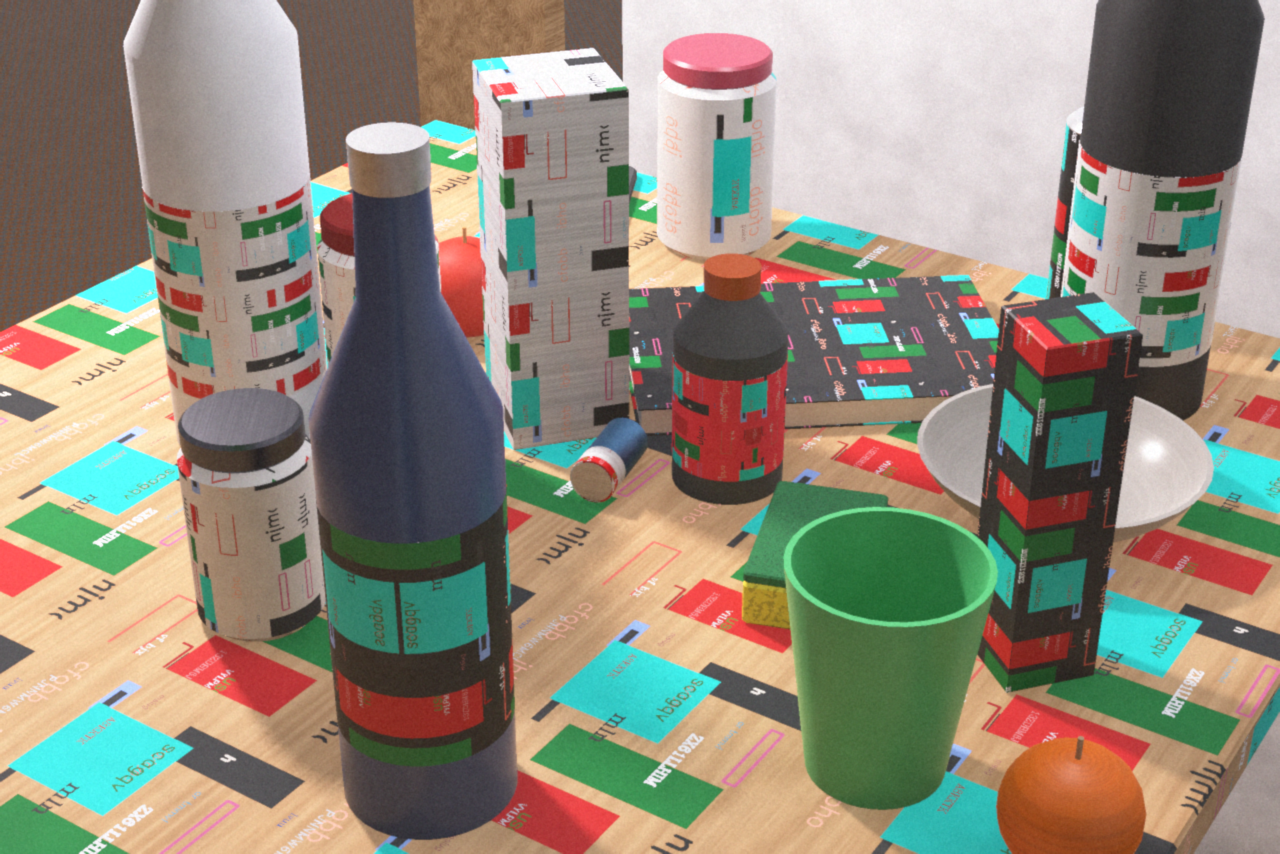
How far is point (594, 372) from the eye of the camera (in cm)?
110.2

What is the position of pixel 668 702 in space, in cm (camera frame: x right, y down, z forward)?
(1.3, 12.8, 91.4)

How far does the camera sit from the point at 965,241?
1.659m

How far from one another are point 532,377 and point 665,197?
27.1 cm

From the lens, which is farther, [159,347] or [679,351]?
[159,347]

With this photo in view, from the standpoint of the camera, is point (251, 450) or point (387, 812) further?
point (251, 450)

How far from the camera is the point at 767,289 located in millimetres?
1250

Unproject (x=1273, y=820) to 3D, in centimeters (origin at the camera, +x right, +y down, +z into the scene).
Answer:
(55.7, 34.6, 173.3)

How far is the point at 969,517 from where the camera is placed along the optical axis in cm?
105.1

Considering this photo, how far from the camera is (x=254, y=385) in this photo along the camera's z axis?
1.070 meters

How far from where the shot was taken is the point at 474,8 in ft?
11.084

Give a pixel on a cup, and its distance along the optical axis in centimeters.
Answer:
(881, 670), 80.0 centimeters

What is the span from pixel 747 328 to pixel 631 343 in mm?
177

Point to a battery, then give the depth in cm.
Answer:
[609, 460], 105.6 cm

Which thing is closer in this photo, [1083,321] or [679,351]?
[1083,321]

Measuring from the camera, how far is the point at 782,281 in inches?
51.20

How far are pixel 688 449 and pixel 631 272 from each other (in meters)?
0.283

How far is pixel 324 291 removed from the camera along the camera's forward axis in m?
1.051

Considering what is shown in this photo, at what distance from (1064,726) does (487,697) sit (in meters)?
0.272
